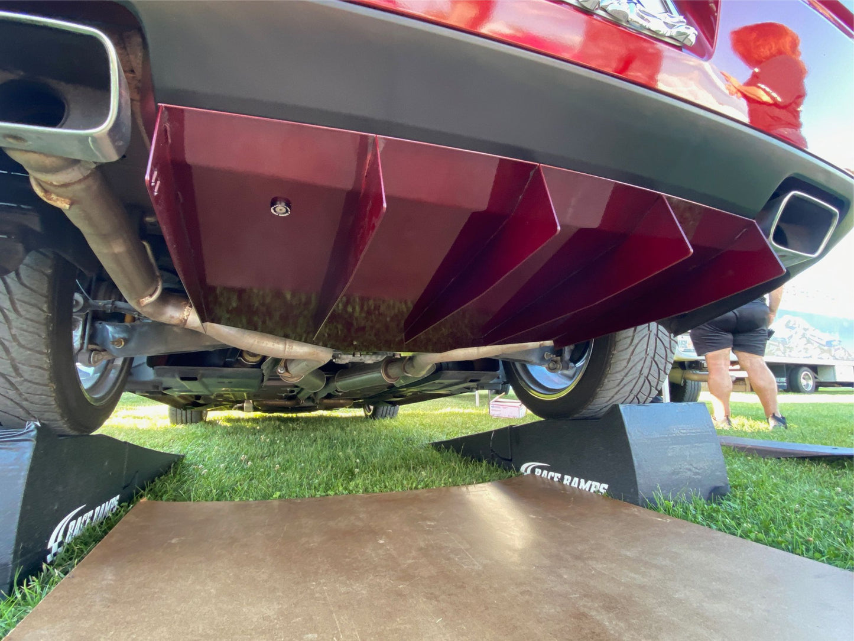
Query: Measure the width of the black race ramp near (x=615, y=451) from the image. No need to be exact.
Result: It's about 0.3 m across.
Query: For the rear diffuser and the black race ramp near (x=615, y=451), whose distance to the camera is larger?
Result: My answer is the black race ramp.
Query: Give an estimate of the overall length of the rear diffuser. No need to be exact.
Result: It's about 1.2 m long.
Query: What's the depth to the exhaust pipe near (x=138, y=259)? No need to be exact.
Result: That's 1.0 m.
